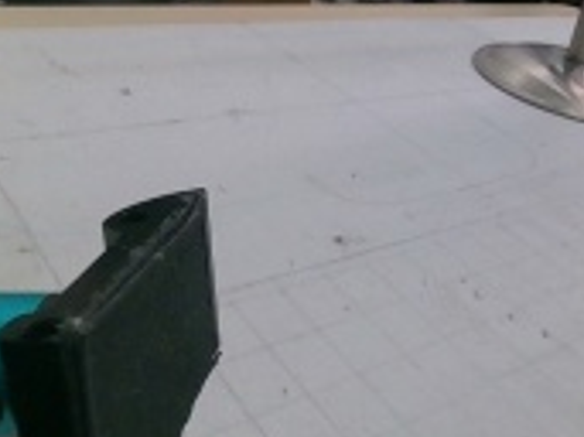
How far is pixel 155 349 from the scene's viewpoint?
0.082 m

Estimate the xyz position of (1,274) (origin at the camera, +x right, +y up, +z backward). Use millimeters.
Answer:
(-94, -18, -262)

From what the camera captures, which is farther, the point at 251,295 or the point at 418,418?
the point at 251,295

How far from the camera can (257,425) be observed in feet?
0.718

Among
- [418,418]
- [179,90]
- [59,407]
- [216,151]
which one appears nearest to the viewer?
[59,407]

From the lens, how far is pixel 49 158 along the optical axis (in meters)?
0.329

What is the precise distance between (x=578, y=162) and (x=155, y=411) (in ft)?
1.241

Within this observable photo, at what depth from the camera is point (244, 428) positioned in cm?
21.7

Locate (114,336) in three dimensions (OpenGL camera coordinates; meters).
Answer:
(-0.016, -0.011, -0.074)

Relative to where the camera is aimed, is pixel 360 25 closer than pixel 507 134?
No

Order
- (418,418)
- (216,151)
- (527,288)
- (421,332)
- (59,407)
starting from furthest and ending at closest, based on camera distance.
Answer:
(216,151)
(527,288)
(421,332)
(418,418)
(59,407)

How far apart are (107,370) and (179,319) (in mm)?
17

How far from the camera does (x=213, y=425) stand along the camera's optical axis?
0.217m

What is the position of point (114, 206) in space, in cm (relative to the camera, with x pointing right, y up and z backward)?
(-6.8, 0.5, -30.6)

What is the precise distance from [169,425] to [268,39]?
43.8 centimetres

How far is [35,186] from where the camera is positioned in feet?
1.014

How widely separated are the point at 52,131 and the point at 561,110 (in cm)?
30.7

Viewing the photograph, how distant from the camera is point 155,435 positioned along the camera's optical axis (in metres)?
0.082

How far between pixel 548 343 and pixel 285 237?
0.111 metres

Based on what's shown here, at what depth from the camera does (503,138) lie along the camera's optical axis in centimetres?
42.2

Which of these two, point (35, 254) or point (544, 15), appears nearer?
point (35, 254)

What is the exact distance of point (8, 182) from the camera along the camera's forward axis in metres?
0.310

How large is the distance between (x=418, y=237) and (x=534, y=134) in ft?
0.523
